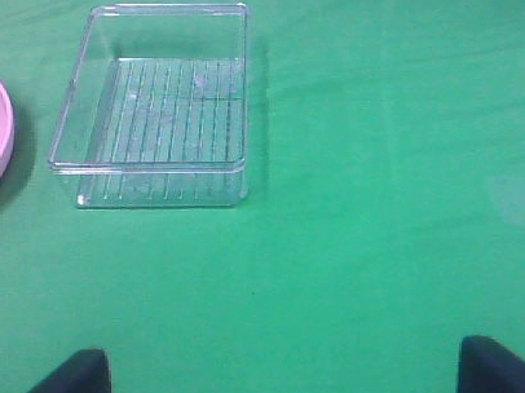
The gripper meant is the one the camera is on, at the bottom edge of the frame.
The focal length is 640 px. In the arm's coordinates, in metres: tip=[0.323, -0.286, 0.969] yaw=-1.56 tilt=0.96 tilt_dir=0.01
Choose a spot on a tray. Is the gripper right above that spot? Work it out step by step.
Tray: pixel (162, 102)
Spot straight below the gripper: below the image
Gap right in the image ≈ -0.086 m
Gap up in the image ≈ 0.344 m
Image right, in the arm's axes = (cos(yaw), sin(yaw)) = (cos(-1.56), sin(-1.56)) = (0.011, -1.000)
Image up, in the arm's axes = (-sin(yaw), cos(yaw)) = (1.000, 0.011)
Move = gap right × image right + gap up × image up = -0.086 × (0.011, -1.000) + 0.344 × (1.000, 0.011) = (0.343, 0.090) m
Goal = tip + move = (0.323, -0.286) + (0.343, 0.090) = (0.666, -0.196) m
Length of the move = √(0.343² + 0.090²) = 0.355 m
Lined up (within 0.02 m)? 0.355 ≥ 0.02, so no
